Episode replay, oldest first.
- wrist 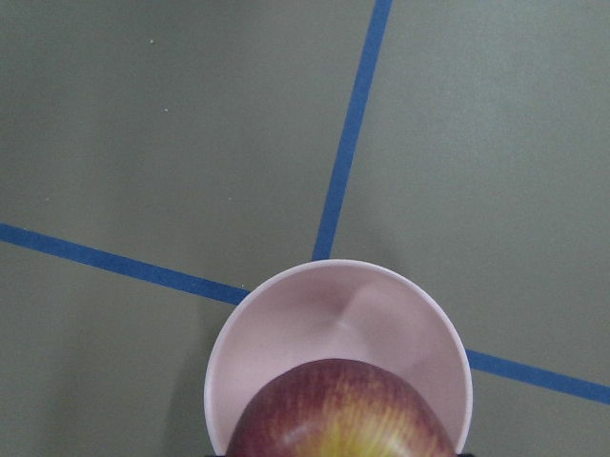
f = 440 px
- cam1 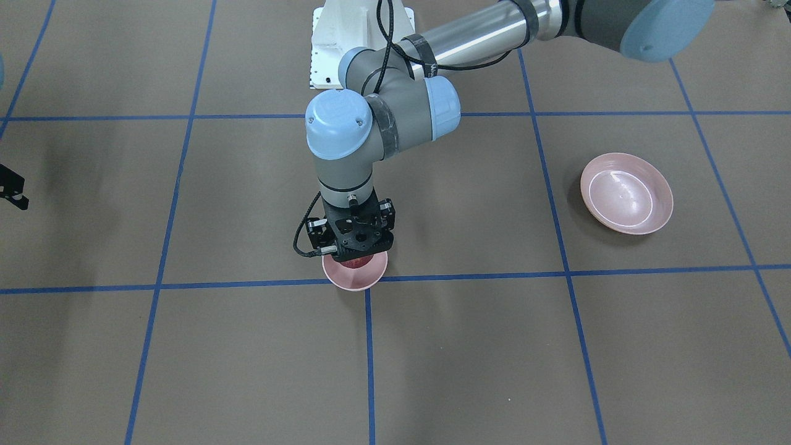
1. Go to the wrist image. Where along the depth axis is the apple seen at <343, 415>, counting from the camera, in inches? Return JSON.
{"value_in": 5.5}
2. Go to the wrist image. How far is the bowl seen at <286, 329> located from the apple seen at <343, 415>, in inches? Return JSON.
{"value_in": 3.9}
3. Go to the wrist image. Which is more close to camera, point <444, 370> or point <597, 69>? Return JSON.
{"value": "point <444, 370>"}
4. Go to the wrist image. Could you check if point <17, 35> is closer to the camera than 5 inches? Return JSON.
{"value": false}
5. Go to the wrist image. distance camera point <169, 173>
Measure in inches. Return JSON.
{"value_in": 10.1}
